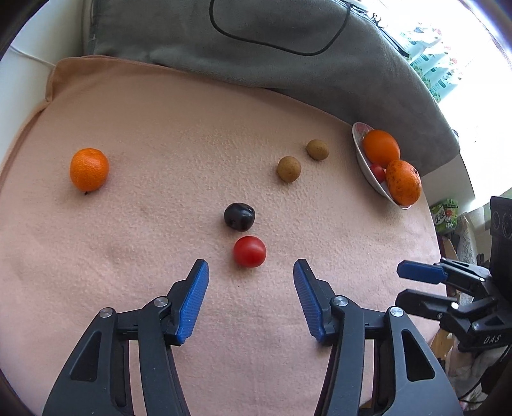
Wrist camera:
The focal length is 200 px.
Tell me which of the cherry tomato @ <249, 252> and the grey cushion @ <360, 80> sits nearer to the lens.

the cherry tomato

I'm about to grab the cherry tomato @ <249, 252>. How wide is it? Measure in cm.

roughly 2.4 cm

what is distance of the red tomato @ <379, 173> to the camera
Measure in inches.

roughly 10.1 in

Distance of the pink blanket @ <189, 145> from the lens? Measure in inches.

roughly 7.0 in

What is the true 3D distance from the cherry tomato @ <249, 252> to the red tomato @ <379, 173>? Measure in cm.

roughly 24.8 cm

